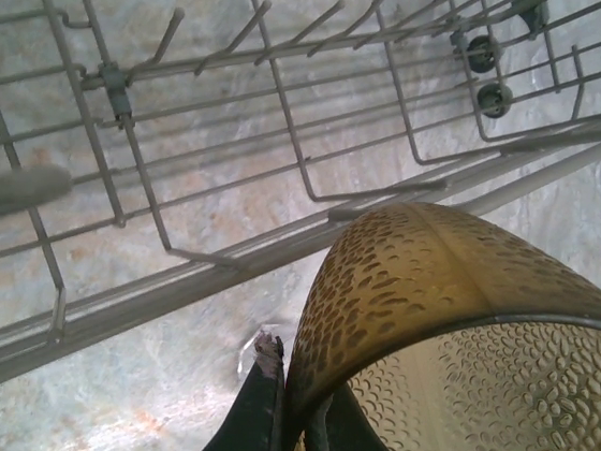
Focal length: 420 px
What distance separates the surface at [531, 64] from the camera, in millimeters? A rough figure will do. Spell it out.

four hundred ninety-one millimetres

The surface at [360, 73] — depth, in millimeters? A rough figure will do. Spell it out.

three hundred sixty-nine millimetres

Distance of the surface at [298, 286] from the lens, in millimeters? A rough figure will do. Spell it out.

three hundred thirty-four millimetres

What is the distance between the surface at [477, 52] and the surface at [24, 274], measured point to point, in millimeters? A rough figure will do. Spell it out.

four hundred thirty millimetres

